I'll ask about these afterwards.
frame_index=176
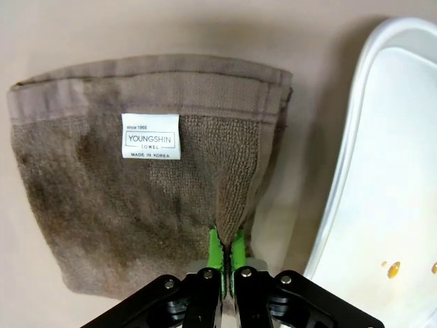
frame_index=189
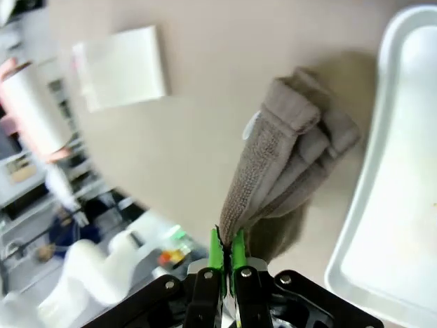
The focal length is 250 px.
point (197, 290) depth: 9 centimetres.
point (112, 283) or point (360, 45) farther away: Point (112, 283).
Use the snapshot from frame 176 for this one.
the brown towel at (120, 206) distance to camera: 14 centimetres.
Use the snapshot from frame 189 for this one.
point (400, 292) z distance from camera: 25 centimetres.
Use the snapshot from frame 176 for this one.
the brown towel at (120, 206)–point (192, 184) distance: 5 centimetres.
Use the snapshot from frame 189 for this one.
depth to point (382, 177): 22 centimetres.
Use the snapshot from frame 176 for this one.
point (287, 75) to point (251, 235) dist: 10 centimetres.
